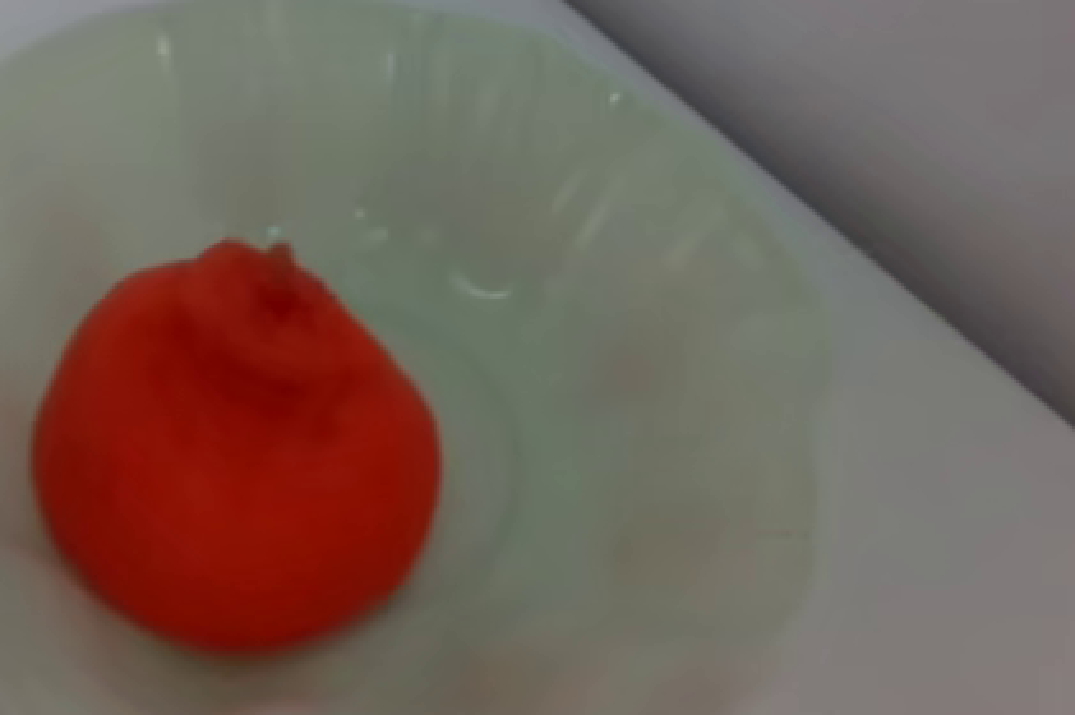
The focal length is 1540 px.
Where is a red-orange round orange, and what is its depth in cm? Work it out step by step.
Pixel: (238, 450)
Edge pixels: (90, 314), (369, 609)
Size in pixels = √((369 - 90)² + (609 - 314)²) = 406 px
Actual size ≈ 8.6 cm
Distance = focal length · actual size / size in pixels = 1540 · 8.6 / 406 = 32.6 cm
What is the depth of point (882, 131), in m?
0.463
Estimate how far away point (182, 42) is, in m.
0.388
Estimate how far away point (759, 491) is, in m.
0.345
